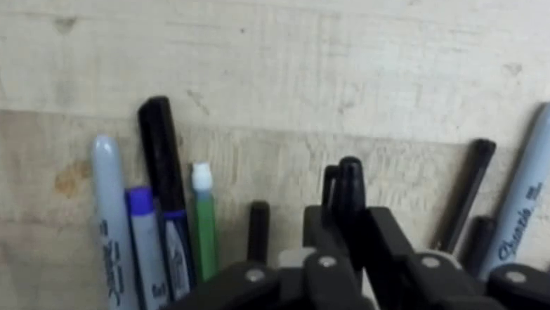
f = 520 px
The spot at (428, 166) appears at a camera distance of 0.215 m.
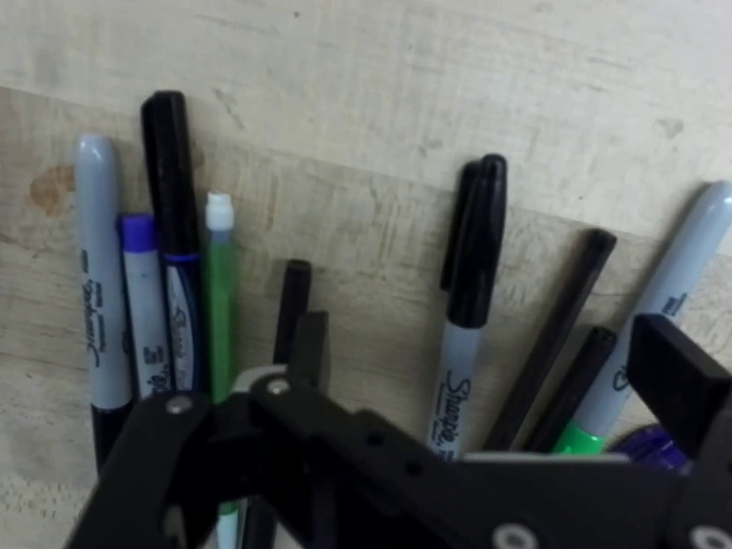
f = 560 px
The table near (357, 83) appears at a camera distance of 0.153 m.
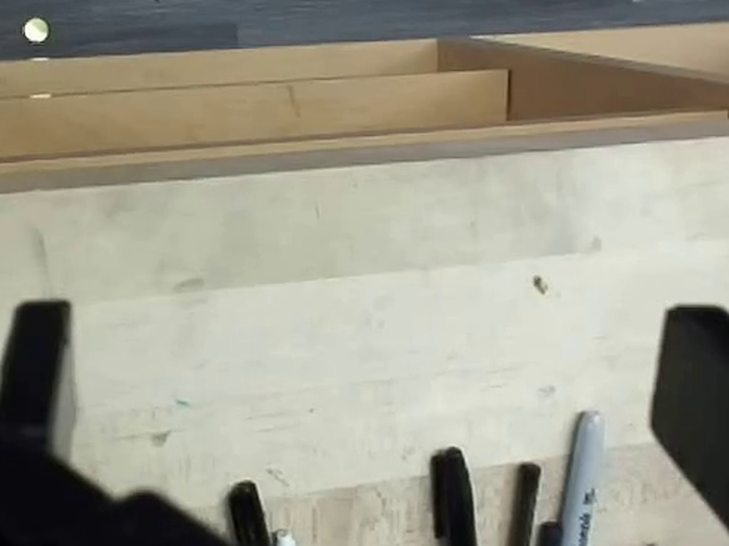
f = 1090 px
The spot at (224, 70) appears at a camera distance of 1.225 m.
